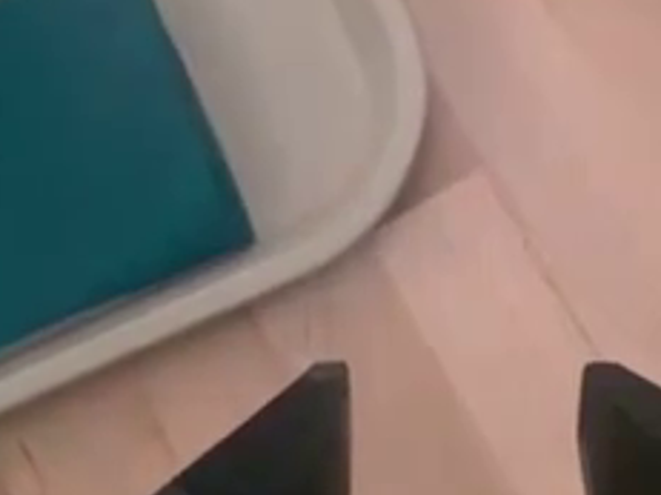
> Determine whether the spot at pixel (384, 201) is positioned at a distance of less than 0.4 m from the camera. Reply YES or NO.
YES
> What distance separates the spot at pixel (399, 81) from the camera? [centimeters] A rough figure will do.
30 cm
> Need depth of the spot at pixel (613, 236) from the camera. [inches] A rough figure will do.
12 in
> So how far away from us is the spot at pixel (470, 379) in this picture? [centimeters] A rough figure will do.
31 cm
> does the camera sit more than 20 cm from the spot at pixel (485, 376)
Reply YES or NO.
YES
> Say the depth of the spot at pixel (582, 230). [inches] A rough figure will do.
12 in
